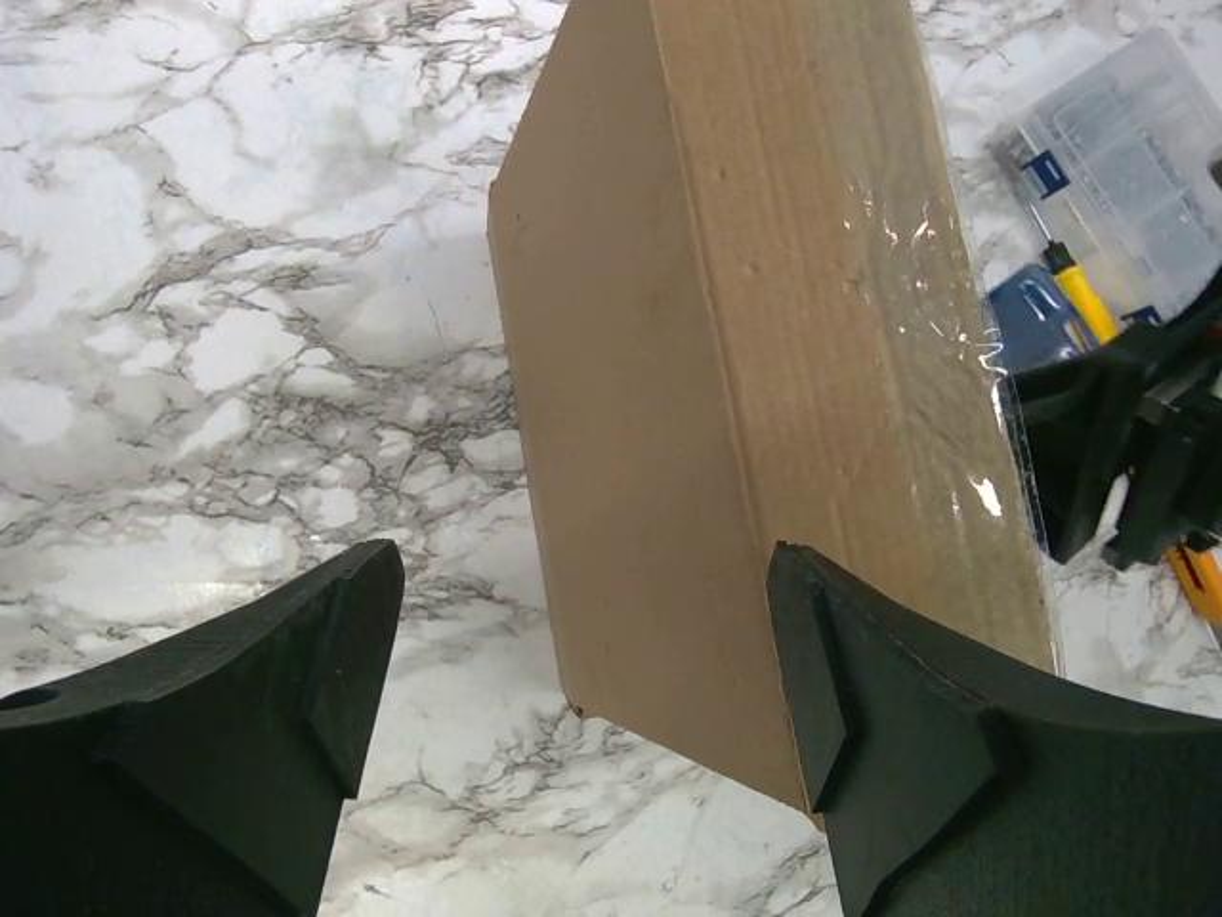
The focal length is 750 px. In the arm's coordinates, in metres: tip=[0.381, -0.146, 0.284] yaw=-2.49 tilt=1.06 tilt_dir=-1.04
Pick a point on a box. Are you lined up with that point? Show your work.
Box: at (753, 352)
Going straight down, the gripper lands at: (499, 588)
Offset right in the picture ≈ 0.039 m
Offset up in the picture ≈ 0.048 m
Picture right, in the arm's axes = (cos(yaw), sin(yaw)) = (cos(-2.49), sin(-2.49)) = (-0.795, -0.606)
Picture up, in the arm's axes = (-sin(yaw), cos(yaw)) = (0.606, -0.795)
Move = offset right · picture right + offset up · picture up = 0.039 · (-0.795, -0.606) + 0.048 · (0.606, -0.795) = (-0.002, -0.062) m
Target = tip + move = (0.381, -0.146) + (-0.002, -0.062) = (0.379, -0.208) m
Distance to move = √((-0.002)² + (-0.062)²) = 0.062 m
Lined up (within 0.02 m)? 0.062 ≥ 0.02, so no
